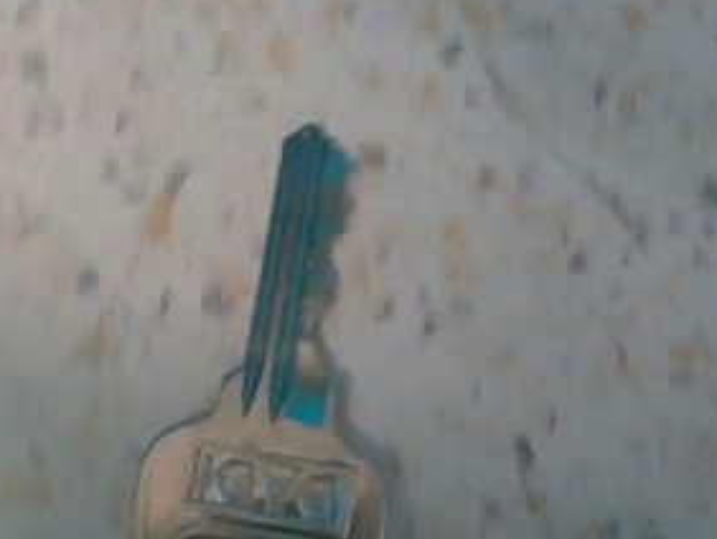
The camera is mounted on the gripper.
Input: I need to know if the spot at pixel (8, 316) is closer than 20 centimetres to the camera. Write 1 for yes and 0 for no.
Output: 1
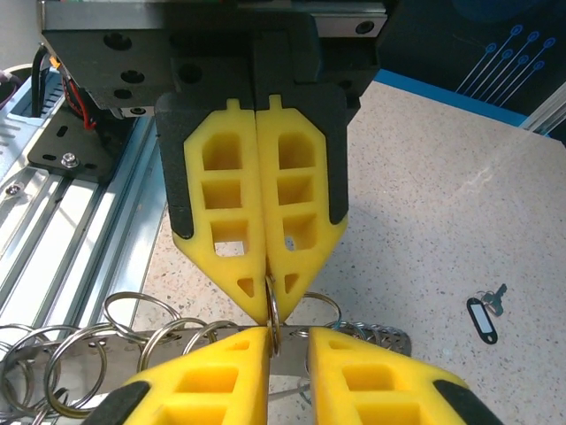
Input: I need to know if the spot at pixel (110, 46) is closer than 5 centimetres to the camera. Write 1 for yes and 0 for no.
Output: 0
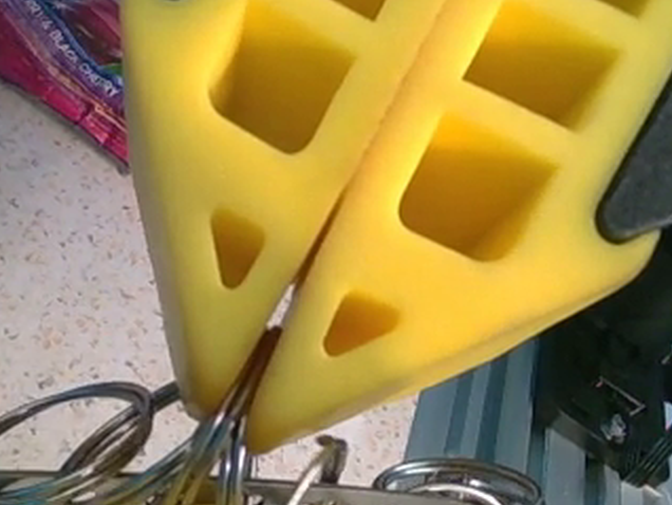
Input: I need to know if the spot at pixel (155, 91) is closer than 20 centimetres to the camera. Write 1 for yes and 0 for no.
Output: 1
